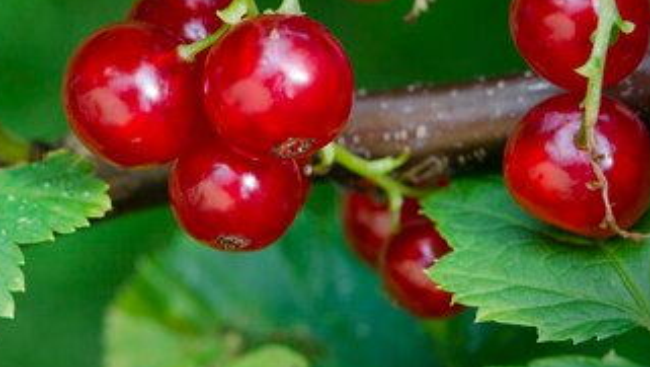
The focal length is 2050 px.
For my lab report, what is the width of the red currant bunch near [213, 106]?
About 0.016 metres across.
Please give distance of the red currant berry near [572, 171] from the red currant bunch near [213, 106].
0.022 metres
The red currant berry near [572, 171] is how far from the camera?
Around 0.124 metres.
